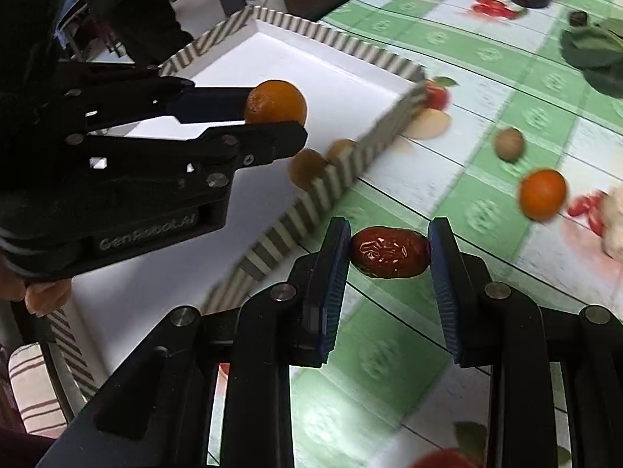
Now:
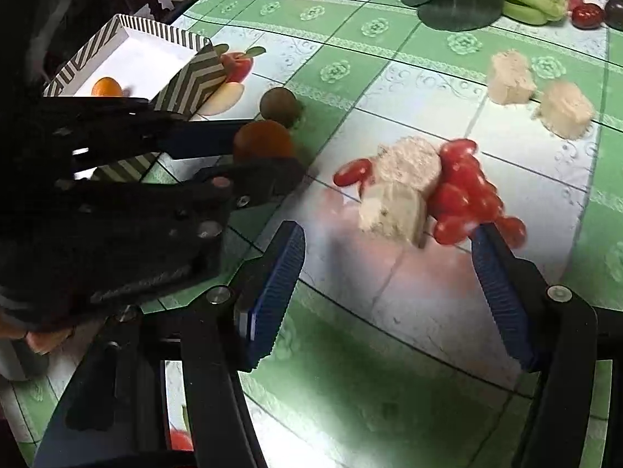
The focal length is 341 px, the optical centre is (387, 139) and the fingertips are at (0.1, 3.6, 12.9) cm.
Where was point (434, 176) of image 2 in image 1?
out of view
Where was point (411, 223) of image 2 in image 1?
out of view
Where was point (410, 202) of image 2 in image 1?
out of view
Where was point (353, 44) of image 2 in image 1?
[542, 95]
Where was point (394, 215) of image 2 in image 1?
out of view
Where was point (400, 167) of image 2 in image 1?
out of view
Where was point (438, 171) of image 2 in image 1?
out of view
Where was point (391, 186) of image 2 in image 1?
out of view
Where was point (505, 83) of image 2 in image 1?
out of view
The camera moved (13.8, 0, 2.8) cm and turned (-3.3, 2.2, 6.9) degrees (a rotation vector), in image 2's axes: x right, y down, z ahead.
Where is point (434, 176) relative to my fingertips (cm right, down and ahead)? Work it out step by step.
In image 1: out of view, so can't triangulate
Estimated depth ~ 14.2 cm
Right of the camera = (x - centre x) * depth / focal length = (434 - 387) * 14.2 / 341 = 2.0 cm
Down from the camera = (y - centre y) * depth / focal length = (176 - 139) * 14.2 / 341 = 1.5 cm
From the fingertips = (right, down, depth) - fingertips = (2.0, 1.5, 14.2) - (0.1, 3.6, 12.9) = (1.9, -2.1, 1.3) cm
Would the fingertips close on that exact spot? no
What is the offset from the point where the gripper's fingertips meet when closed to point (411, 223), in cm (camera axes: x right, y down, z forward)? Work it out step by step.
In image 1: out of view, so can't triangulate
Estimated depth ~ 12.9 cm
Right of the camera = (x - centre x) * depth / focal length = (411 - 387) * 12.9 / 341 = 0.9 cm
Down from the camera = (y - centre y) * depth / focal length = (223 - 139) * 12.9 / 341 = 3.2 cm
From the fingertips = (right, down, depth) - fingertips = (0.9, 3.2, 12.9) - (0.1, 3.6, 12.9) = (0.8, -0.4, 0.0) cm
Would the fingertips close on that exact spot? yes
